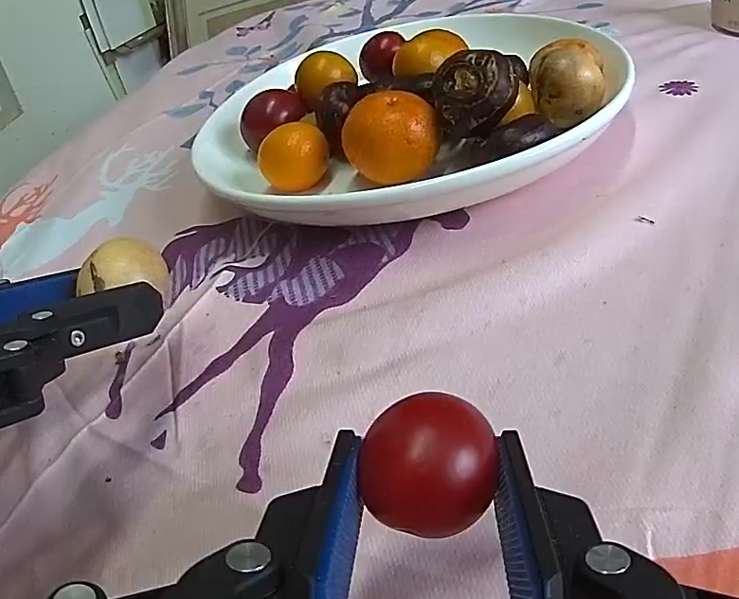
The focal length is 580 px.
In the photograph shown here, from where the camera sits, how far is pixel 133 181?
40.6cm

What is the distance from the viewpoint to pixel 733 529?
122mm

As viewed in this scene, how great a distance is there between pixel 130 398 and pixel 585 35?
324 millimetres

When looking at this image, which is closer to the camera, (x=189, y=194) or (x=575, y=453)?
(x=575, y=453)

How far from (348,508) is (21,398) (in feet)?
0.303

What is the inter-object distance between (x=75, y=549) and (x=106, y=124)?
0.476 metres

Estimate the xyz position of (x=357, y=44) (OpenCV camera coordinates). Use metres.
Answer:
(-0.012, -0.192, 0.411)

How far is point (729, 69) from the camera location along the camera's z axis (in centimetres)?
31.8

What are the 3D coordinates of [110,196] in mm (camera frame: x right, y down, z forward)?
(-191, -75, 395)

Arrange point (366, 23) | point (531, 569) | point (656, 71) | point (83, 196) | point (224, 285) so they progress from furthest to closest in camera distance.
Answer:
1. point (366, 23)
2. point (83, 196)
3. point (656, 71)
4. point (224, 285)
5. point (531, 569)

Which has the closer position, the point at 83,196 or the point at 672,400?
the point at 672,400

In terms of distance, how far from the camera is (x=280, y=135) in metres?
0.287

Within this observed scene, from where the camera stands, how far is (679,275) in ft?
0.646

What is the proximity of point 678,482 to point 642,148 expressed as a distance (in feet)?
0.626

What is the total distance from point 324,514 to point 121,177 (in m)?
0.392

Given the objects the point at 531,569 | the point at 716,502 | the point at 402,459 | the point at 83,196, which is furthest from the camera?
the point at 83,196

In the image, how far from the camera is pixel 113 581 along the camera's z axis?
162mm

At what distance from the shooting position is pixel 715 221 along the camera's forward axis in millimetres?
212

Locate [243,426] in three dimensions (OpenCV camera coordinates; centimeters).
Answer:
(-4.6, 4.5, 20.2)

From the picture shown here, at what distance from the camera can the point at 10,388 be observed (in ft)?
0.426

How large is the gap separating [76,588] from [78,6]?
162.2cm

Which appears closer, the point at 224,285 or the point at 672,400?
the point at 672,400

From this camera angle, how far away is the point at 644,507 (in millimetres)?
137
